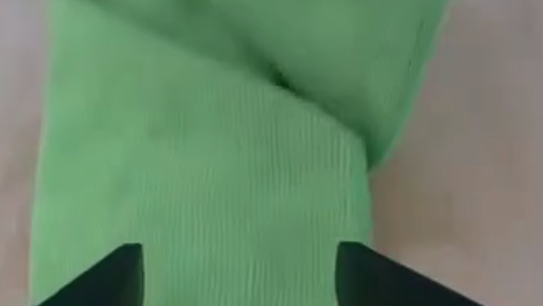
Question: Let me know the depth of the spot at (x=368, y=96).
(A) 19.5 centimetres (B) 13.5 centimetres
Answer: (A) 19.5 centimetres

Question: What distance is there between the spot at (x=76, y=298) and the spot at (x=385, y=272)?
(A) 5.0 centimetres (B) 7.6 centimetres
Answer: (A) 5.0 centimetres

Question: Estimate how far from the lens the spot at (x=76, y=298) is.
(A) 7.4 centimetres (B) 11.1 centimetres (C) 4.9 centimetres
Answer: (A) 7.4 centimetres

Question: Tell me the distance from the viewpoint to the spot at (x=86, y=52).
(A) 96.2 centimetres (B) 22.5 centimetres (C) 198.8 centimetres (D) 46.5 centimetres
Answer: (B) 22.5 centimetres

